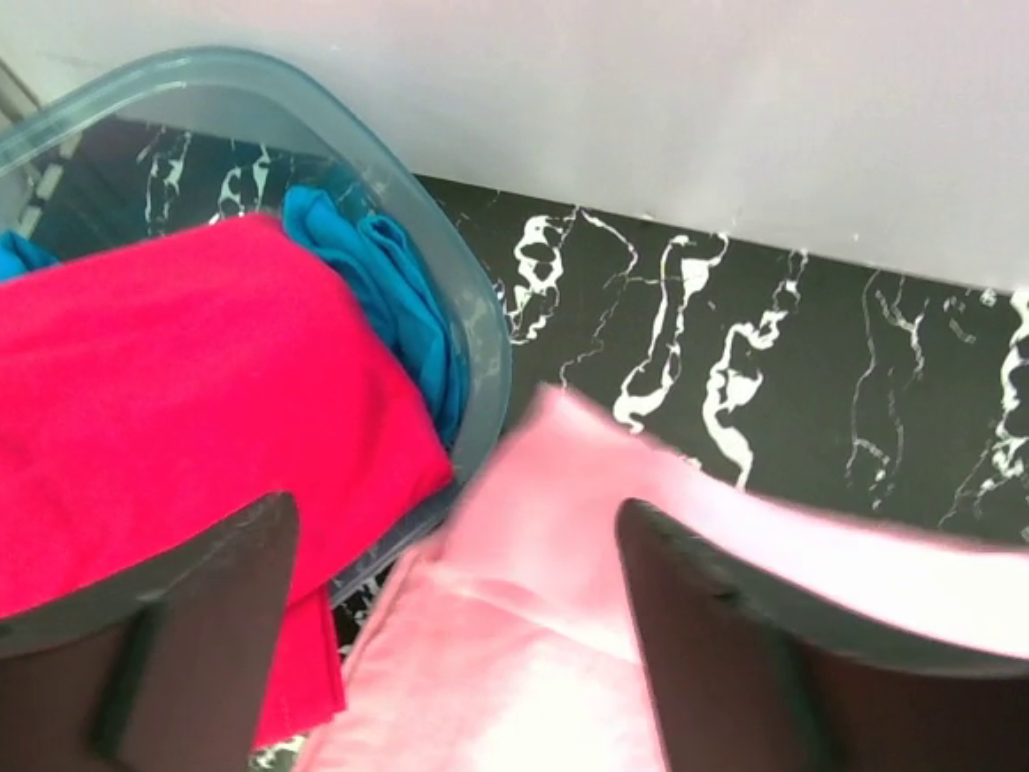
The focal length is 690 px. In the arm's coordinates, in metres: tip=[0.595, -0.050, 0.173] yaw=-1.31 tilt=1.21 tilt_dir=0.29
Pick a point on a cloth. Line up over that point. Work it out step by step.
Cloth: pixel (369, 252)
Where the gripper would land: (481, 598)
Offset right in the image ≈ -0.043 m
Offset up in the image ≈ 0.129 m
Image right, in the arm's axes = (cos(yaw), sin(yaw)) = (cos(-1.31), sin(-1.31)) = (0.258, -0.966)
Image up, in the arm's axes = (-sin(yaw), cos(yaw)) = (0.966, 0.258)
Move = offset right × image right + offset up × image up = -0.043 × (0.258, -0.966) + 0.129 × (0.966, 0.258) = (0.114, 0.075) m
New position = tip + move = (0.595, -0.050) + (0.114, 0.075) = (0.709, 0.025) m
Distance to move = √(0.114² + 0.075²) = 0.136 m
Lined up to begin with (within 0.02 m)? 0.136 ≥ 0.02, so no
